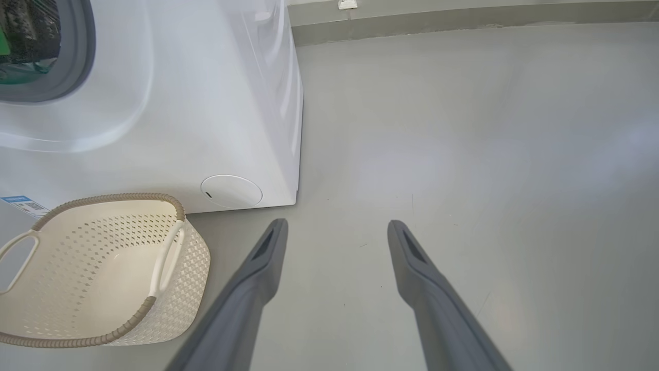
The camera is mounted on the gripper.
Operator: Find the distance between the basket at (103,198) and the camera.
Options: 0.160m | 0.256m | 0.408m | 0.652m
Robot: 0.408m
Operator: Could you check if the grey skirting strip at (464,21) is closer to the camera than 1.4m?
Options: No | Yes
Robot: Yes
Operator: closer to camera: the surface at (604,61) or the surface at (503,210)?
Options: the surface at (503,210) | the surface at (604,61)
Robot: the surface at (503,210)
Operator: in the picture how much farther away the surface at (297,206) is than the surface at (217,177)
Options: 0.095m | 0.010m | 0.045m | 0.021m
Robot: 0.095m
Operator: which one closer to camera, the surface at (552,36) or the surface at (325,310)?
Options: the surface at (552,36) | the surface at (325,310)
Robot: the surface at (325,310)
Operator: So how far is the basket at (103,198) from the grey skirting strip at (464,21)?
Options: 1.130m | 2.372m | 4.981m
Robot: 1.130m
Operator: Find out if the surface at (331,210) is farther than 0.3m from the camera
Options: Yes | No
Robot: Yes
